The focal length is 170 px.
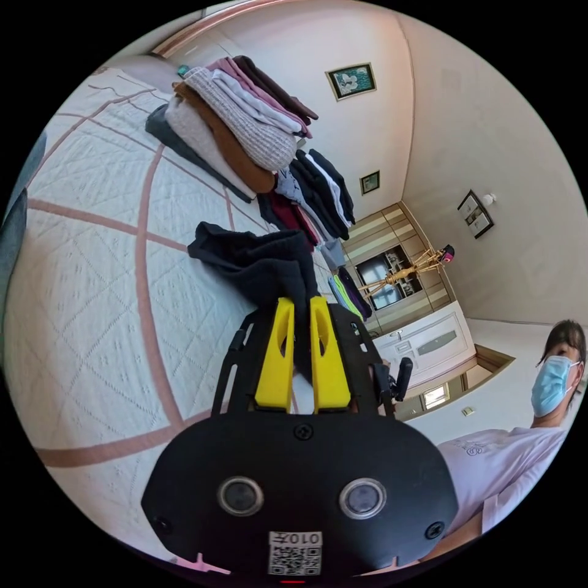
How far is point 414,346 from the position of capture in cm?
259.9

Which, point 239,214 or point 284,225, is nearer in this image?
point 239,214

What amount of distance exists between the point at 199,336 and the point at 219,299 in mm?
80

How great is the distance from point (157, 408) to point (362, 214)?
558.5 centimetres

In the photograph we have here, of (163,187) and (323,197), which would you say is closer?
(163,187)

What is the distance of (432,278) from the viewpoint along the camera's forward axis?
161.47 inches

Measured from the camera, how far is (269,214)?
656 mm

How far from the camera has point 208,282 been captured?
0.257m

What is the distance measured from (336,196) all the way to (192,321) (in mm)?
693

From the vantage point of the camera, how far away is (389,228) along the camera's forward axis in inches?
177.23

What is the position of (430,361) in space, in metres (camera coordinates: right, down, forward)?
(2.454, 1.107, 2.439)

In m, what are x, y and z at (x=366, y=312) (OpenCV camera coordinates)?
(0.568, 0.095, 1.303)

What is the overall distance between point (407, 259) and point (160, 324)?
5549mm

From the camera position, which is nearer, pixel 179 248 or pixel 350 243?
pixel 179 248

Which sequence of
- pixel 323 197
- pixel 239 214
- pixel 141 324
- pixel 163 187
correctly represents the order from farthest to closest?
pixel 323 197, pixel 239 214, pixel 163 187, pixel 141 324

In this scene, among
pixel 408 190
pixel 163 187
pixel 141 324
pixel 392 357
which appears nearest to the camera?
pixel 141 324

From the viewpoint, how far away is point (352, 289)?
4.255 ft

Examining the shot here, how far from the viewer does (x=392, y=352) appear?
8.981 feet

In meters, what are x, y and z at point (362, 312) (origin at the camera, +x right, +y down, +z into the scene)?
(0.534, 0.094, 1.298)

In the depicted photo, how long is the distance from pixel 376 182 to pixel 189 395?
4.799 meters

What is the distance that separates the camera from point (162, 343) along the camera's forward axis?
0.151 m

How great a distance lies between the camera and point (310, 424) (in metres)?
0.049

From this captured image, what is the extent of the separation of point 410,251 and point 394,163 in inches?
97.69
